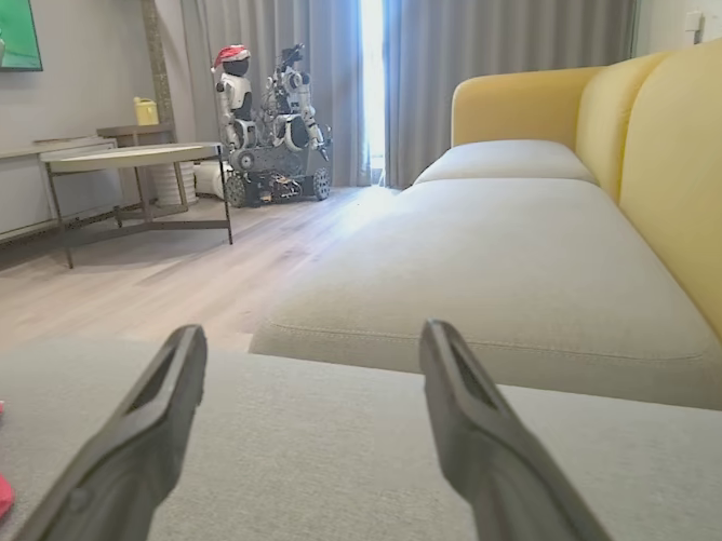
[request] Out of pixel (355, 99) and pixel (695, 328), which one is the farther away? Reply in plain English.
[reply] Pixel (355, 99) is more distant.
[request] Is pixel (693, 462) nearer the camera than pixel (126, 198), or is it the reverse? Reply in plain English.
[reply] Closer: pixel (693, 462)
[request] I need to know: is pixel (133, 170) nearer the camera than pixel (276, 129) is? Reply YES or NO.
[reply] YES
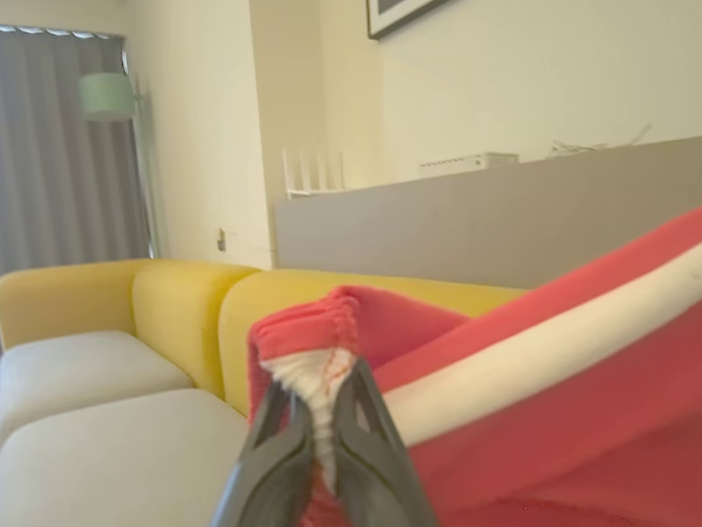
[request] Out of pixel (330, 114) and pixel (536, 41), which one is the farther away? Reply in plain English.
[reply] Pixel (330, 114) is more distant.
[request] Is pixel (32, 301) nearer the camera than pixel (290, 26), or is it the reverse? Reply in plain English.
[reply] Closer: pixel (290, 26)
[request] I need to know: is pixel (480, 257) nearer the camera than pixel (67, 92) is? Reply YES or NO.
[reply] YES
